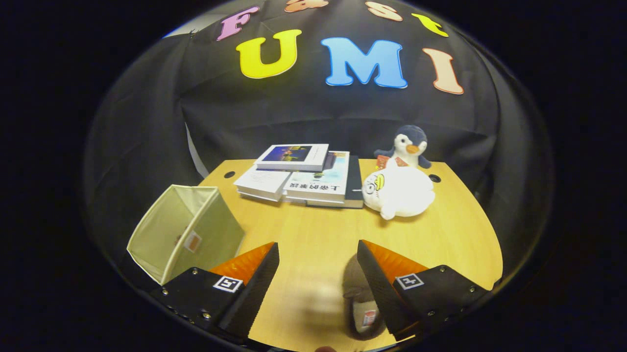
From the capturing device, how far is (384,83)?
0.462 m

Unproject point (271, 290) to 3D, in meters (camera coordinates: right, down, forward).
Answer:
(-0.092, 0.253, 0.219)

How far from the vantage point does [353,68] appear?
1.464ft

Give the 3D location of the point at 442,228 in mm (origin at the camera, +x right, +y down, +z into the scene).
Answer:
(324, 152, 293)

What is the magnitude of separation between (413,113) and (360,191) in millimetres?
459

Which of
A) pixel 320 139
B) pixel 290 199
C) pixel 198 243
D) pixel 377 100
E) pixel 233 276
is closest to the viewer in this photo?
pixel 233 276

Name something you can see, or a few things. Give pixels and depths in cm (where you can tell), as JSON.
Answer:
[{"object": "wooden table", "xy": [318, 234], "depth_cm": 34.4}, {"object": "penguin plush", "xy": [409, 145], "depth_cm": 36.7}, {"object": "white plush toy", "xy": [399, 192], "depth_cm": 32.0}, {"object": "pale fabric storage box", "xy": [183, 230]}]

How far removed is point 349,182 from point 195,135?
90.5 centimetres

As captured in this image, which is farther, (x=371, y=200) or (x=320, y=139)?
(x=320, y=139)

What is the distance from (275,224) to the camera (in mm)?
381

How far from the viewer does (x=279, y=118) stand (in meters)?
0.633

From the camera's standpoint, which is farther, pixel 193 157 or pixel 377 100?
pixel 193 157

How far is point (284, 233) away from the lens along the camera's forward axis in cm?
35.5

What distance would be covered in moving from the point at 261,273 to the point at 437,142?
786 mm

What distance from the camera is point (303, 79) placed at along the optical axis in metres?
0.506

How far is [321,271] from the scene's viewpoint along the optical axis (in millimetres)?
259

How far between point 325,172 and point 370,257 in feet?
1.189

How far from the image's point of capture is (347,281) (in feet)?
0.765
